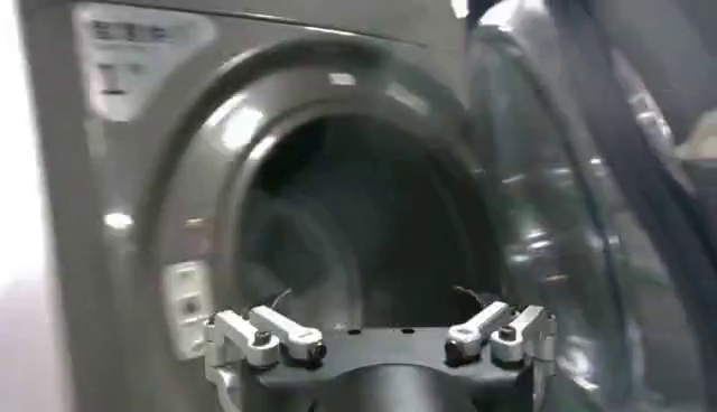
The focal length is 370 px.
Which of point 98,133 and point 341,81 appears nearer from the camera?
point 98,133

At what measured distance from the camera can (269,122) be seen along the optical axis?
42.5 cm

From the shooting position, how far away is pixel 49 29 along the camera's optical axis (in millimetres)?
342

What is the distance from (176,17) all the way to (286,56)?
0.398 ft

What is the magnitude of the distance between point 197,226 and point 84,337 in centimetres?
12.8

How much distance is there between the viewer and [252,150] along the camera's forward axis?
407 millimetres

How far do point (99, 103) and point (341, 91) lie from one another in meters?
0.270

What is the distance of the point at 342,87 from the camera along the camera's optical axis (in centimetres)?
49.0

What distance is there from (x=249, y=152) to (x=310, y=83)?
5.06 inches

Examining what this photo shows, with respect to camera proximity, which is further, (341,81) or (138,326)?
(341,81)

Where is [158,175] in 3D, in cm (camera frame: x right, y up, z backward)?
(-18.9, 3.3, -34.7)

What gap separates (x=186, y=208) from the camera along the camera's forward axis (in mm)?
360

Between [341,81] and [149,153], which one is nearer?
[149,153]

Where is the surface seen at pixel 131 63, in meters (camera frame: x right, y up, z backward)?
(-0.219, 0.142, -0.353)

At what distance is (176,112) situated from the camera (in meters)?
0.363

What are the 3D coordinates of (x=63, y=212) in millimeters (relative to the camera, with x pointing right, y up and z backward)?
(-260, -1, -321)

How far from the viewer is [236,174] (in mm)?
392

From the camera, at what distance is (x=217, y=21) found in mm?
408

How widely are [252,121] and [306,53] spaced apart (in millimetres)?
122

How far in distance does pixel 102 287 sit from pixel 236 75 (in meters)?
0.248

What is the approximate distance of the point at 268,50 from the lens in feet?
1.414
